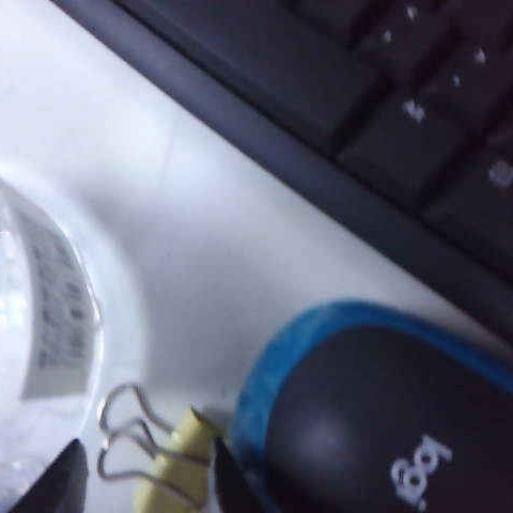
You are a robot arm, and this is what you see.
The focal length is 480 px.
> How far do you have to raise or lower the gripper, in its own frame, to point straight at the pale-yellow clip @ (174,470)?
Go 0.030 meters down.
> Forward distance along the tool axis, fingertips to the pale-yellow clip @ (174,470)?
Close to 0.015 meters.
